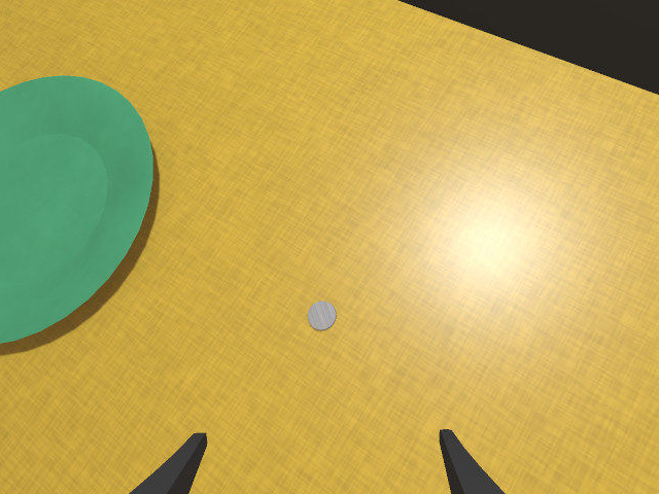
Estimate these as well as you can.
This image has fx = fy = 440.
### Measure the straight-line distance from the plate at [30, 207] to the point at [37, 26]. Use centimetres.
20.6cm

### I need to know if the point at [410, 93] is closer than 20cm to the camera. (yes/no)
No

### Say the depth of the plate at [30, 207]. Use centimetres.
38.8cm

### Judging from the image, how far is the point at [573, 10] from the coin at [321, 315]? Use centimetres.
48.4cm

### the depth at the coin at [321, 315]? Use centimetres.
30.5cm

